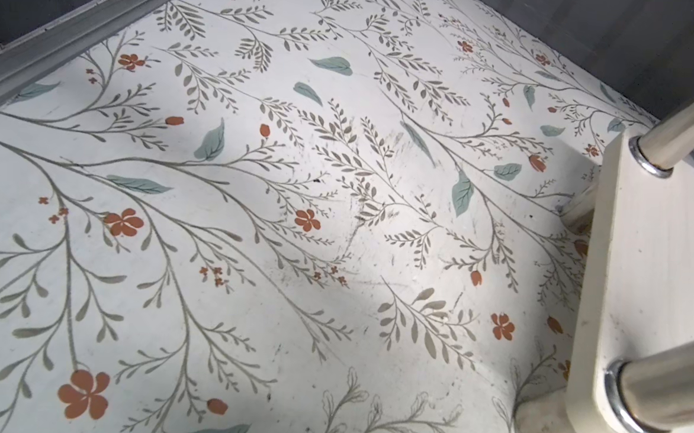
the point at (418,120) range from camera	30cm.
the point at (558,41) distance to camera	46cm.
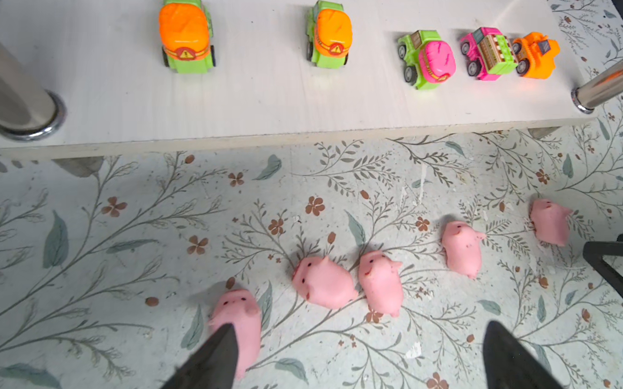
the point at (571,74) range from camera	30cm.
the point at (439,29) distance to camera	28cm.
